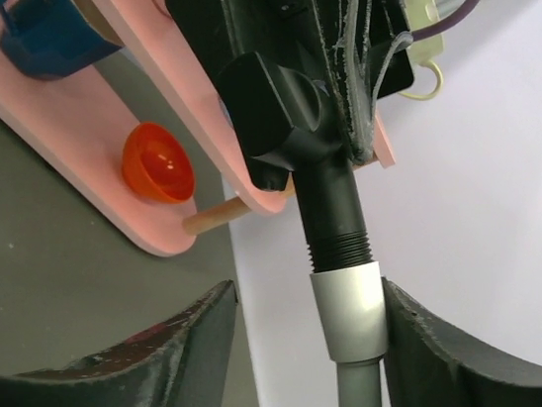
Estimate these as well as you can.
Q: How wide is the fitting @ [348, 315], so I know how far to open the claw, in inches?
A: 0.8 in.
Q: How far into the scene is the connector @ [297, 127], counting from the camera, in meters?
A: 0.097 m.
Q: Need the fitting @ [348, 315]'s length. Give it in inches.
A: 1.1 in.
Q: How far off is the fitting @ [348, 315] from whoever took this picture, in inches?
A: 4.5 in.
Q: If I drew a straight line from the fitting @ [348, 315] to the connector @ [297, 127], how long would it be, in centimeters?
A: 5.5 cm.
